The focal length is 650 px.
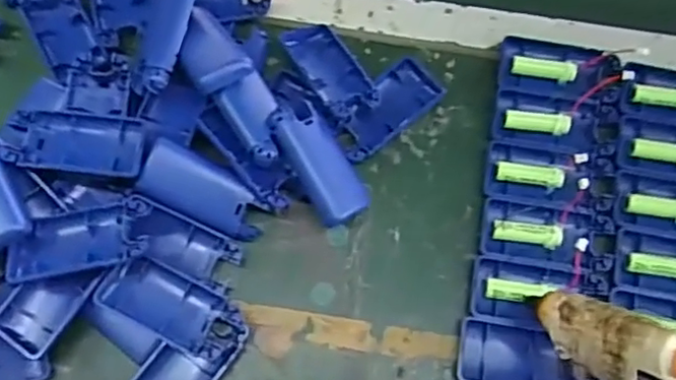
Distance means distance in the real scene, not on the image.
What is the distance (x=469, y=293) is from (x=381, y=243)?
0.237 feet

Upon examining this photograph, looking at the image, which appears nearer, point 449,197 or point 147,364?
point 147,364

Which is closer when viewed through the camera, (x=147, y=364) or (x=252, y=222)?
(x=147, y=364)

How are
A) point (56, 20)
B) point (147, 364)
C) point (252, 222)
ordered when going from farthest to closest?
point (56, 20)
point (252, 222)
point (147, 364)

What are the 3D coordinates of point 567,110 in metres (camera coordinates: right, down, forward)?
(0.176, -0.061, 0.498)

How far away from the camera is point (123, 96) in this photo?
0.486 m

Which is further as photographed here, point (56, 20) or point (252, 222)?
point (56, 20)

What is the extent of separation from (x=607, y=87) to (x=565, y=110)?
4.2 cm

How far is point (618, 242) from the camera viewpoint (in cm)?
46.7

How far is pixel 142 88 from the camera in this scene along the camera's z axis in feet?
1.579

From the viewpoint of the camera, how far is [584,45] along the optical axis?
19.93 inches

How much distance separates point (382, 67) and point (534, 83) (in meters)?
0.120

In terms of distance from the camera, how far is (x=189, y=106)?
0.483m

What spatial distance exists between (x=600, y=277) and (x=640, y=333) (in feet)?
0.416

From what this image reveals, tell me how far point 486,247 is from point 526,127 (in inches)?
3.94

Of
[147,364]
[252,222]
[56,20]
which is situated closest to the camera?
[147,364]

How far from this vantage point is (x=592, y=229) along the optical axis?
0.475m

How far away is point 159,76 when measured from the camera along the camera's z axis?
0.469 metres

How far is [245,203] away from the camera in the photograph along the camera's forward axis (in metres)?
0.465

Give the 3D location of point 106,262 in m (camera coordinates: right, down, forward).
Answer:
(-0.153, 0.048, 0.430)

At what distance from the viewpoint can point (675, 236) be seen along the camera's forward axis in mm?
469

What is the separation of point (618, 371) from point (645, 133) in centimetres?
22.9

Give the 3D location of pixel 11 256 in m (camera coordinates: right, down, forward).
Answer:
(-0.218, 0.045, 0.436)
